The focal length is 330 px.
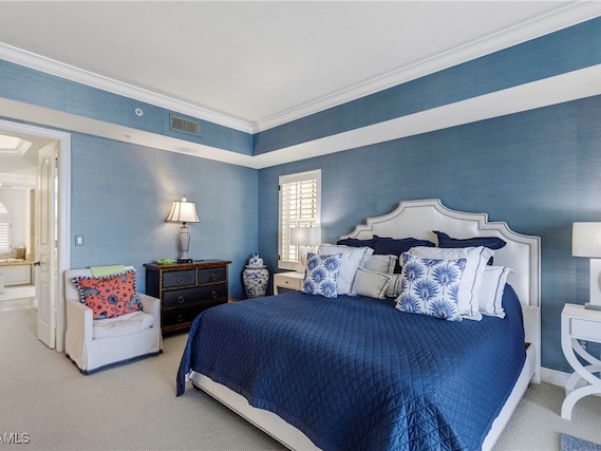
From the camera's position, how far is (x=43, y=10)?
216 centimetres

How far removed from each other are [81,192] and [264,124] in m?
2.25

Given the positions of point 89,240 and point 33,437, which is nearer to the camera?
point 33,437

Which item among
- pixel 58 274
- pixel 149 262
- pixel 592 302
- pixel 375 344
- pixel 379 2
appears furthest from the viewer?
pixel 149 262

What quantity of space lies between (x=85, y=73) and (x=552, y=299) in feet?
14.8

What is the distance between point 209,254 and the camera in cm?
470

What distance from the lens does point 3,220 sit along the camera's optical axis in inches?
293

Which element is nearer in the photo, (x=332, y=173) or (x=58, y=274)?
(x=58, y=274)

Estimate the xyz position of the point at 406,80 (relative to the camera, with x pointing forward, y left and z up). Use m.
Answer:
(3.04, -0.96, 1.31)

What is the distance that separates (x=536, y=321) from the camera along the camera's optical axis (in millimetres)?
2797

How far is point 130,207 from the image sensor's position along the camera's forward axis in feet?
12.8

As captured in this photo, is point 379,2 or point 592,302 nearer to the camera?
point 379,2

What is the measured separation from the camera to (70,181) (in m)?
3.41

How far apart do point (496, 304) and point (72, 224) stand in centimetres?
398

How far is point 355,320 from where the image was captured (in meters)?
2.24

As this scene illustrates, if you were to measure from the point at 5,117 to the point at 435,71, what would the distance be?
389cm

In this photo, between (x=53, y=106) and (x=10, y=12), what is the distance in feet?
2.64

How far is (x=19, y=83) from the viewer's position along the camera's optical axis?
106 inches

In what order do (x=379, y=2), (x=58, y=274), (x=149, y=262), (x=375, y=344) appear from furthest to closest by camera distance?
(x=149, y=262) → (x=58, y=274) → (x=379, y=2) → (x=375, y=344)

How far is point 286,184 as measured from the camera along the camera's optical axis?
4938mm

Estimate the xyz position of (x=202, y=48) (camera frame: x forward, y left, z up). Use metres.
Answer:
(2.62, 0.78, 1.40)

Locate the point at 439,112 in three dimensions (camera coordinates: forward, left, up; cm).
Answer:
(296, -123, 100)

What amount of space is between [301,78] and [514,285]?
2663 millimetres
